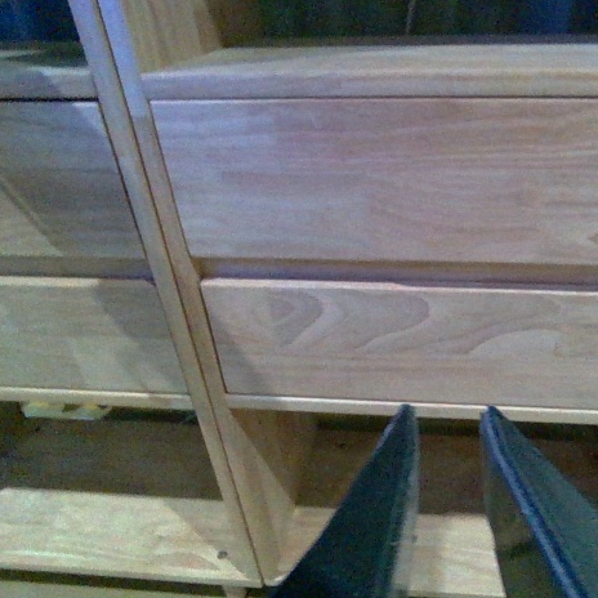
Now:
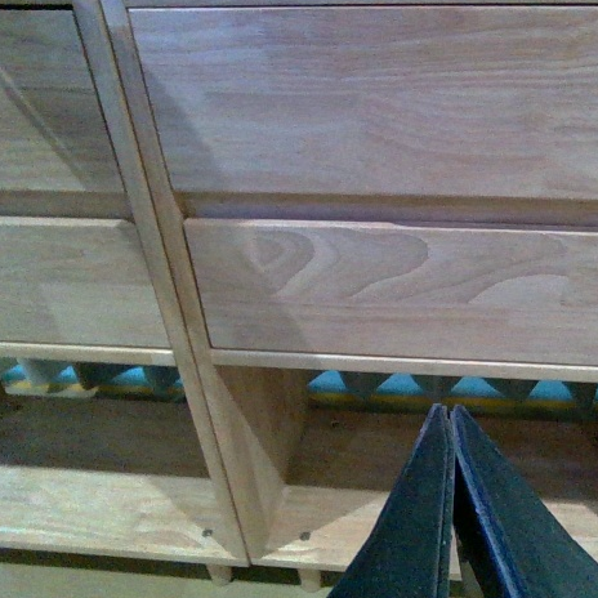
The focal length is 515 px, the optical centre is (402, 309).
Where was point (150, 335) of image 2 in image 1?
[169, 382]
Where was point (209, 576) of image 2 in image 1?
[224, 594]
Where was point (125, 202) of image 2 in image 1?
[146, 266]
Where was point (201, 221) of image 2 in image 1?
[217, 282]
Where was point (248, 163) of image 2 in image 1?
[260, 232]
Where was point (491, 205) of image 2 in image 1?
[488, 268]
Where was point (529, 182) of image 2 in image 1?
[522, 249]
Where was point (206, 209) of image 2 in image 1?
[222, 272]
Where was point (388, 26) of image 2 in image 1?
[390, 115]
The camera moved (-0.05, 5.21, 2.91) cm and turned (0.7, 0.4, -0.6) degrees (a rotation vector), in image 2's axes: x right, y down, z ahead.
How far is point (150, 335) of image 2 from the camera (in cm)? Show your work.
In image 1: (169, 382)
Lens distortion: small
With the camera's turn undone = (169, 382) rotated by (-0.7, -0.4, 0.6) degrees = (163, 386)
Shift in y = 386 - 335 = 51 px
Pixels from centre = 386 - 309 = 77 px
Depth = (focal length × move down - pixels from centre × move ahead) / shift = (515 × 5.21 - 77 × 2.91) / 51 = (2683.15 - 224.07) / 51 = 2459.08 / 51 = 48.2 cm
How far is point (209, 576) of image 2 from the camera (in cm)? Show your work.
In image 1: (224, 594)
Lens distortion: small
With the camera's turn undone = (224, 594) rotated by (-0.7, -0.4, 0.6) degrees = (216, 601)
Shift in y = 601 - 576 = 25 px
Pixels from centre = 601 - 309 = 292 px
Depth = (focal length × move down - pixels from centre × move ahead) / shift = (515 × 5.21 - 292 × 2.91) / 25 = (2683.15 - 849.72) / 25 = 1833.43 / 25 = 73.3 cm
